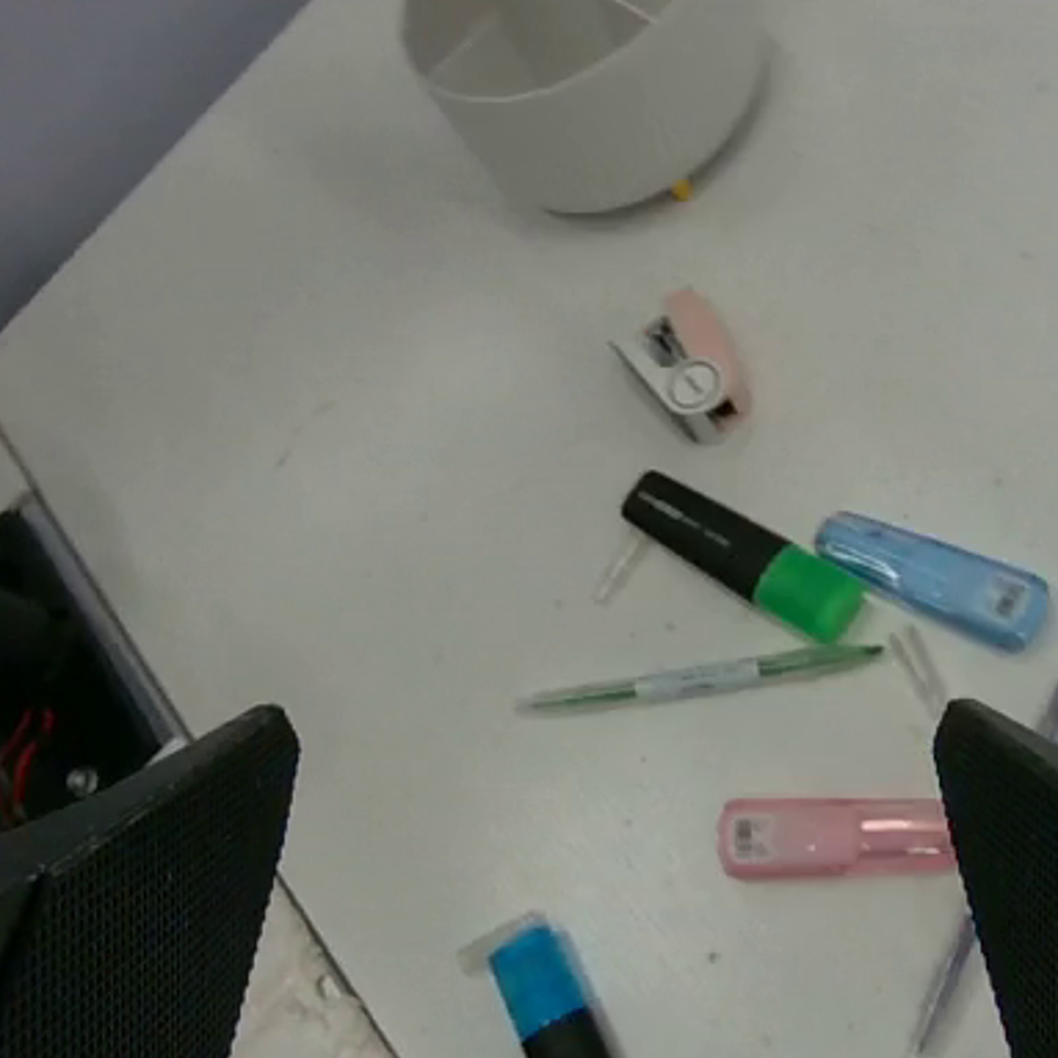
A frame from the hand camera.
Input: Quick one: the blue pen at [987, 598] wider than 1 cm? Answer yes or no.
Output: Yes.
Input: Where the white compartmented cup at [584, 31] currently is, that's where the blue pen at [987, 598] should go; what's the move in the camera's left/right, up/down and forward/back directions?
Output: 14.0 cm to the left, 23.2 cm up, 7.7 cm forward.
